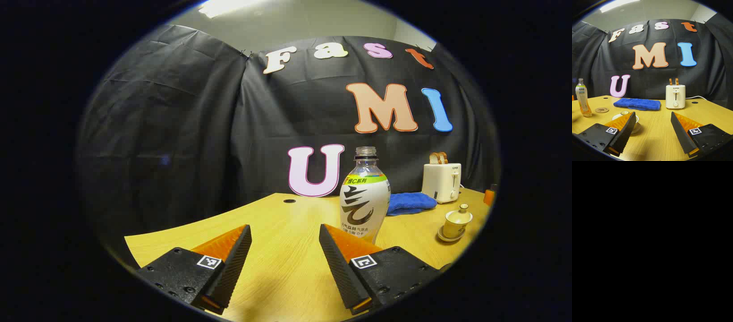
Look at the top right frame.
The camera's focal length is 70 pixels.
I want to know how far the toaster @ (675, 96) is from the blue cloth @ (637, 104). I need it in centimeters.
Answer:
26.6 cm
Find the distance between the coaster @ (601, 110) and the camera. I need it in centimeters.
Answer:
34.6 cm
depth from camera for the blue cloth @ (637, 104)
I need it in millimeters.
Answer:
466 mm
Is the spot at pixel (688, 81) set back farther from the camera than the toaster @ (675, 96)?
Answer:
yes
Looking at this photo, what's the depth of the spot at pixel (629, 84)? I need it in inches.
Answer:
33.0 in
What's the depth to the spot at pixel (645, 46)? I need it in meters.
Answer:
0.748 m
